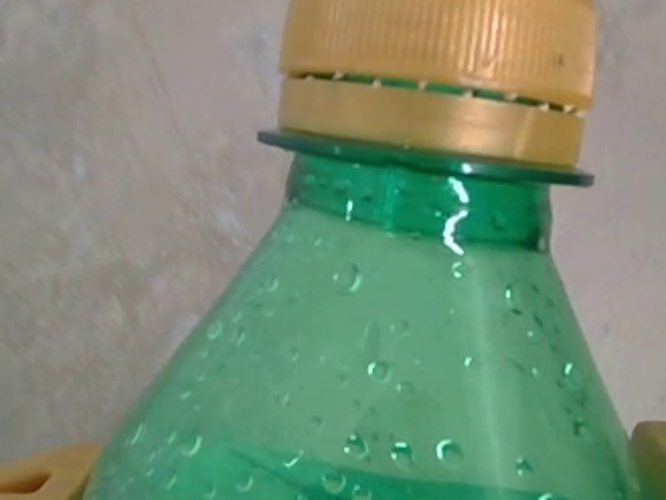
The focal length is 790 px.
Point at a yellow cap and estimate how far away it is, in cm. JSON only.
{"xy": [420, 45], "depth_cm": 7.6}
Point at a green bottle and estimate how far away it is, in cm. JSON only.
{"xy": [375, 468], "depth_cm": 6.6}
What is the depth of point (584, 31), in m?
0.083
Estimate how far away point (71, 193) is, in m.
0.424
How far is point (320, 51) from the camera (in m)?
0.081
